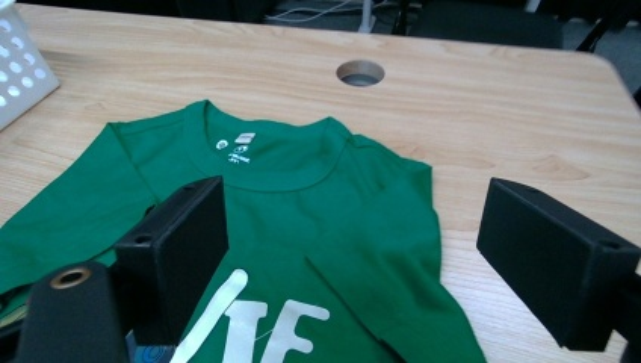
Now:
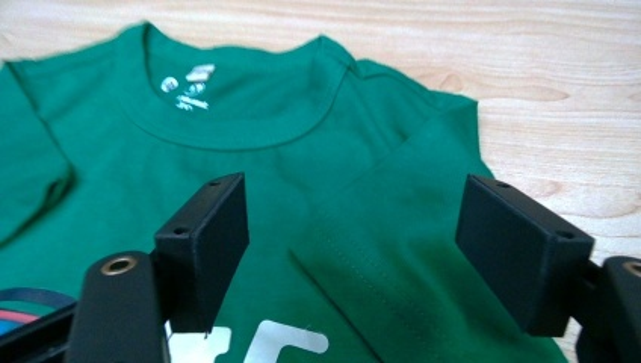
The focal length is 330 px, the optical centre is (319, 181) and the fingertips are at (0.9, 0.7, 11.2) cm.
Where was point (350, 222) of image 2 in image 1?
[345, 240]
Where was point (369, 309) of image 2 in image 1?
[355, 293]
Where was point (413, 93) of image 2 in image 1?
[389, 159]
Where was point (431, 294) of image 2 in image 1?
[394, 284]
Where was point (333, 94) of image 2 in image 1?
[337, 157]
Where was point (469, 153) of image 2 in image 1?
[424, 200]
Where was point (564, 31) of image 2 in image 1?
[496, 121]
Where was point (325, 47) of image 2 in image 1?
[332, 126]
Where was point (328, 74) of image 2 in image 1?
[334, 144]
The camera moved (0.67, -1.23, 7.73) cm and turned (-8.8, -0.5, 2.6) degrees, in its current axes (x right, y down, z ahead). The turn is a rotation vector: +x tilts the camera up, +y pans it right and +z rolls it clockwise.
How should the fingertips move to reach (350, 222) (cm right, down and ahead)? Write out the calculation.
Same point in image 1: (345, 240)
Lens distortion: small
Without the rotation = (345, 240) rotated by (8.8, 0.5, -2.6) degrees = (349, 187)
Disparity in y = 187 - 222 = -35 px
Pixels from centre = 187 - 181 = 6 px
Depth = (focal length × move down - pixels from centre × move ahead) / disparity = (330 × (-1.23) - 6 × 7.73) / (-35) = (-405.9 - 46.38) / (-35) = -452.28 / (-35) = 12.9 cm
Right of the camera = (x - centre x) × depth / focal length = (350 - 319) × 12.9 / 330 = 1.2 cm
Down from the camera = (y - centre y) × depth / focal length = (222 - 181) × 12.9 / 330 = 1.6 cm
From the fingertips = (right, down, depth) - fingertips = (1.2, 1.6, 12.9) - (0.9, 0.7, 11.2) = (0.3, 0.9, 1.7) cm
Between the fingers? maybe
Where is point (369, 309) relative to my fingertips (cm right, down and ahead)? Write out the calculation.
Same point in image 1: (355, 293)
Lens distortion: small
Without the rotation = (355, 293) rotated by (8.8, 0.5, -2.6) degrees = (360, 237)
Disparity in y = 237 - 309 = -72 px
Pixels from centre = 237 - 181 = 56 px
Depth = (focal length × move down - pixels from centre × move ahead) / disparity = (330 × (-1.23) - 56 × 7.73) / (-72) = (-405.9 - 432.88) / (-72) = -838.78 / (-72) = 11.6 cm
Right of the camera = (x - centre x) × depth / focal length = (369 - 319) × 11.6 / 330 = 1.8 cm
Down from the camera = (y - centre y) × depth / focal length = (309 - 181) × 11.6 / 330 = 4.5 cm
From the fingertips = (right, down, depth) - fingertips = (1.8, 4.5, 11.6) - (0.9, 0.7, 11.2) = (0.9, 3.8, 0.4) cm
Between the fingers? no
